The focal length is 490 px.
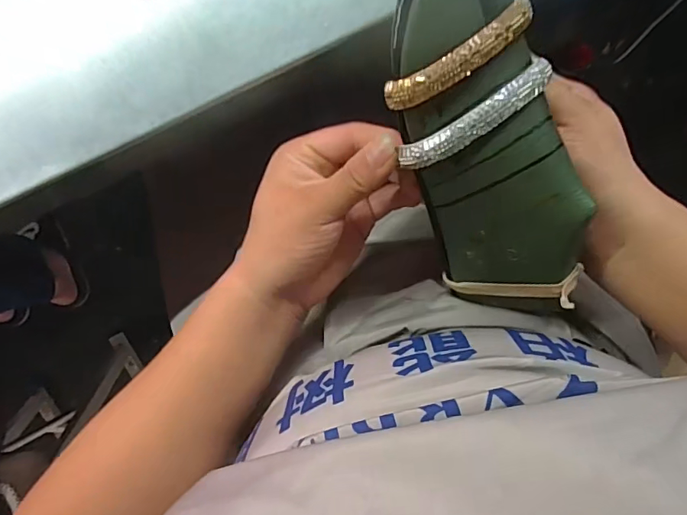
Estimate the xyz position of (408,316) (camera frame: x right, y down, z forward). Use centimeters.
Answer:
(4.6, 4.2, 33.6)

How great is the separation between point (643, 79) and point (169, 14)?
3.463 feet

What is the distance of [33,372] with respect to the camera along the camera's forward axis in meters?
1.209

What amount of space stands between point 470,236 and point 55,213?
1077mm

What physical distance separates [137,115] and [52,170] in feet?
0.212

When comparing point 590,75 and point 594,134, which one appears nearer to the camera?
point 594,134

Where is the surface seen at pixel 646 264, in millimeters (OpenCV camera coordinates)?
(182, 5, 283)

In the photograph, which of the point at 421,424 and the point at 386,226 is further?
the point at 386,226

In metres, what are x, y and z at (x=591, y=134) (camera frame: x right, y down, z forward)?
(0.143, -0.070, 0.281)

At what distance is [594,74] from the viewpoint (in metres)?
1.078

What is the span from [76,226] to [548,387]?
1.157 meters

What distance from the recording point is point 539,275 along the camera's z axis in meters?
0.294

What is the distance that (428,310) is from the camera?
33.7 centimetres

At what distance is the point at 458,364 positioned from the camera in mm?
245

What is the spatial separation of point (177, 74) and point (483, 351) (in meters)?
0.242

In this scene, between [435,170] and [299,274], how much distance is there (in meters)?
0.099

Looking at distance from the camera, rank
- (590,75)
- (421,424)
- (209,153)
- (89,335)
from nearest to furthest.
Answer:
(421,424) → (209,153) → (590,75) → (89,335)

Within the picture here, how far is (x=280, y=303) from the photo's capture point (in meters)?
0.304

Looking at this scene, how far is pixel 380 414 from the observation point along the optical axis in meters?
0.219

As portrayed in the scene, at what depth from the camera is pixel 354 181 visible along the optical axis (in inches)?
10.98

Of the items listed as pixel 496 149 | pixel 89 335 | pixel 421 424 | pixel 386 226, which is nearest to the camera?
pixel 421 424

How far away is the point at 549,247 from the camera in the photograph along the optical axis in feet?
0.920
